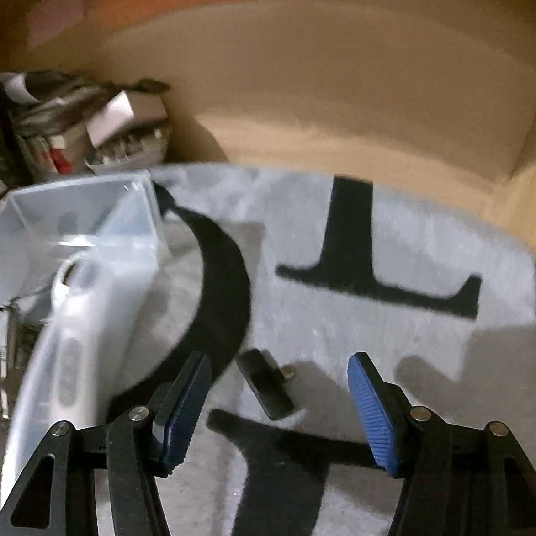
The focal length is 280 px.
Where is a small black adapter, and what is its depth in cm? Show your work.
Position in the image: (263, 388)
Edge pixels: (253, 348), (291, 413)
Span in pixels = sqrt((291 - 253)^2 + (413 - 348)^2) = 75 px
Physical span ≈ 4.2 cm
Depth = focal length * physical span / span in pixels = 280 * 4.2 / 75 = 15.7 cm
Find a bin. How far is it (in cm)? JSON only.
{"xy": [135, 205], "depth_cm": 16.2}
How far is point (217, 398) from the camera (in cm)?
14.4
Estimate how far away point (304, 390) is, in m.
0.15
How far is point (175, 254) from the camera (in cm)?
20.3
